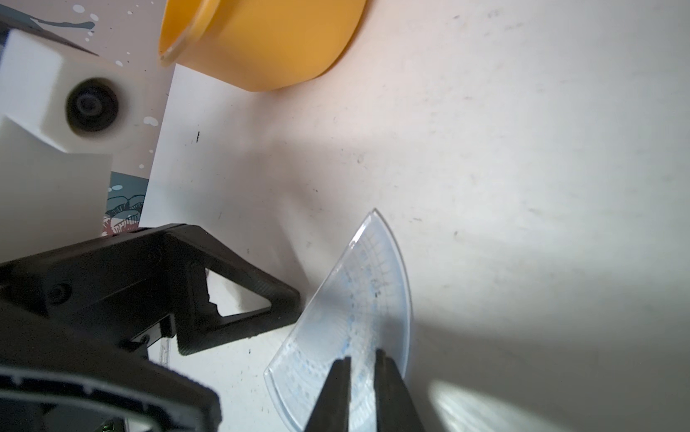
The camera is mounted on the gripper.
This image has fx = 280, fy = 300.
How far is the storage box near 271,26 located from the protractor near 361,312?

4.6 inches.

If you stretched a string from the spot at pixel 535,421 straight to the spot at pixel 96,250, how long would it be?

6.0 inches.

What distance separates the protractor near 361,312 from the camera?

4.4 inches.

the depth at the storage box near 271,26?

4.7 inches.

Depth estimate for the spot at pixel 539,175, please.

2.8 inches.

